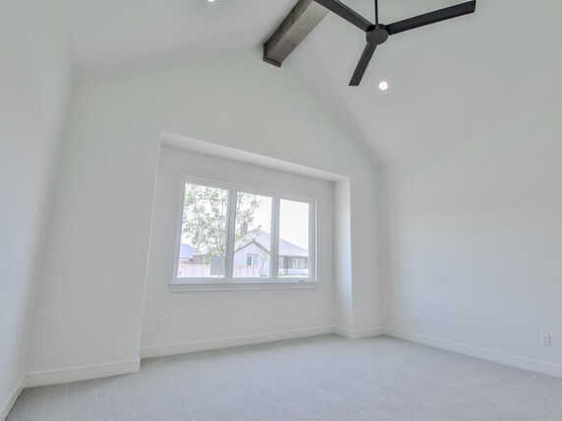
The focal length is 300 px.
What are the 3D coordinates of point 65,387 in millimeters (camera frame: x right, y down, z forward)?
(-1810, 1495, 2508)

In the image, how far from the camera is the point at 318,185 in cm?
508

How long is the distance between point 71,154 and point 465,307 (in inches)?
189

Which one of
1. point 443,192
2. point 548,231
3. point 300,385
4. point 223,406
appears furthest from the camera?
point 443,192

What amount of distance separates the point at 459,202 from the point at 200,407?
3834 millimetres

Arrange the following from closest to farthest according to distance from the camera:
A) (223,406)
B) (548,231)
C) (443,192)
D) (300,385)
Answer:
1. (223,406)
2. (300,385)
3. (548,231)
4. (443,192)

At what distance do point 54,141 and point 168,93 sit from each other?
1.35 meters

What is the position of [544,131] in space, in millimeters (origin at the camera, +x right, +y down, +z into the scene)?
(2948, -883, 3285)

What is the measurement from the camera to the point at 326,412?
217 cm

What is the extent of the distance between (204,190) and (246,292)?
4.97ft

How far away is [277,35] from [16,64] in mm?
3145

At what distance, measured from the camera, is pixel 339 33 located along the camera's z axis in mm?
3734

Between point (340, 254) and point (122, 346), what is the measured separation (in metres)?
3.26

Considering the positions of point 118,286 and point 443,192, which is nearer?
point 118,286

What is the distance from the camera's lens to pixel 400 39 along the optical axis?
3486 mm

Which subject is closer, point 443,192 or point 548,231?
point 548,231

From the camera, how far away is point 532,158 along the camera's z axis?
3350 millimetres

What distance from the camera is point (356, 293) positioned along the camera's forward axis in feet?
15.1

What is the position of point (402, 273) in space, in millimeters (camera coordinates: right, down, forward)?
(1895, 985, 4601)

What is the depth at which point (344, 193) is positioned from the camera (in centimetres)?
496

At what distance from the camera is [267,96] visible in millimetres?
4236

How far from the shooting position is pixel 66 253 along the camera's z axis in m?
2.73
